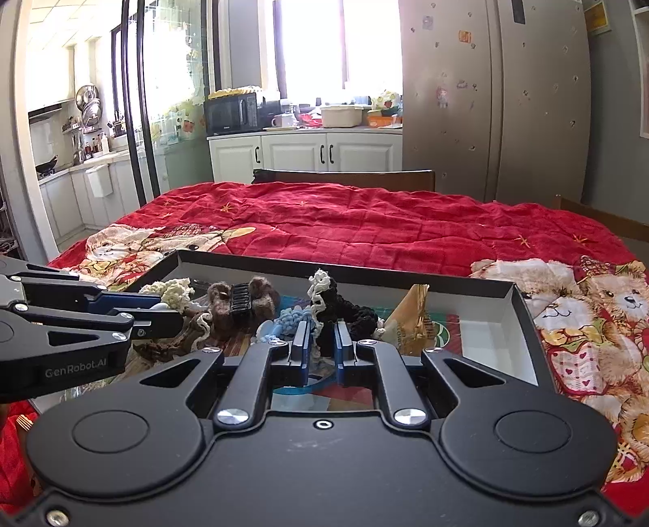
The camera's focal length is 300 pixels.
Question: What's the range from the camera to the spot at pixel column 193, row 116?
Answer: 6.5 feet

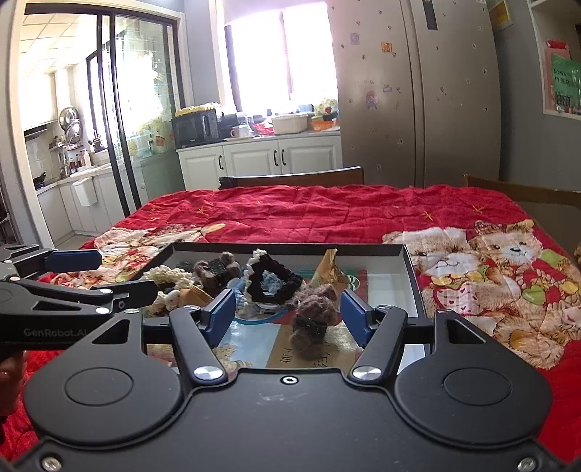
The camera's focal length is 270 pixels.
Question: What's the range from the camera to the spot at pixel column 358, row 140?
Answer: 4.4 feet

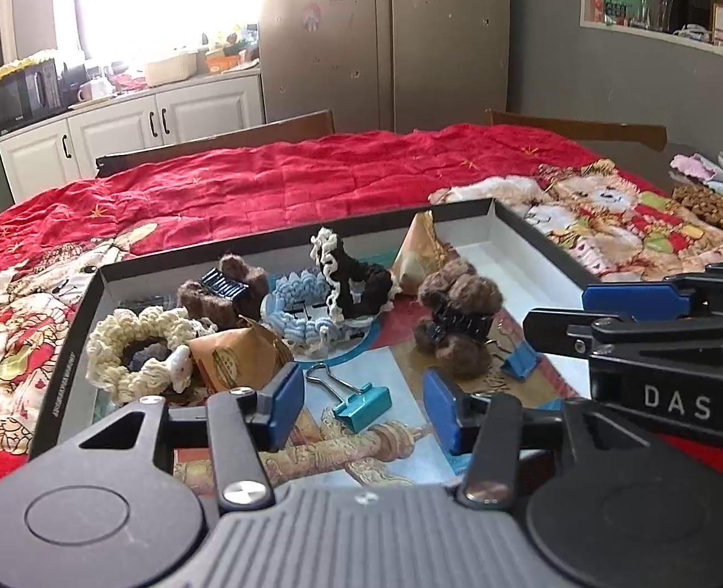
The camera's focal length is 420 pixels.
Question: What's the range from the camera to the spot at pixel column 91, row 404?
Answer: 0.7 feet

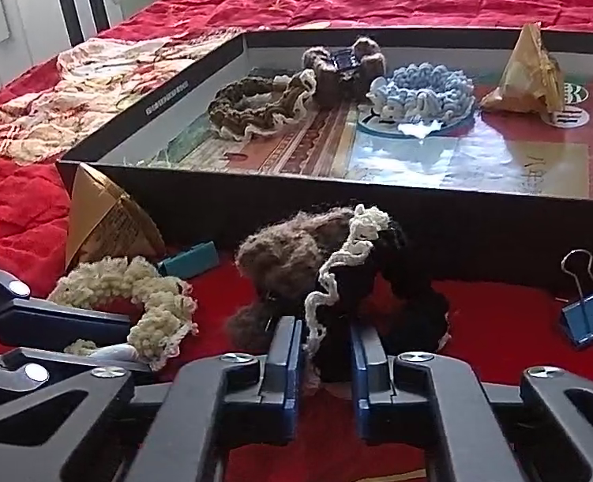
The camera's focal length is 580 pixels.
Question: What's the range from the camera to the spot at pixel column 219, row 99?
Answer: 1.2 feet

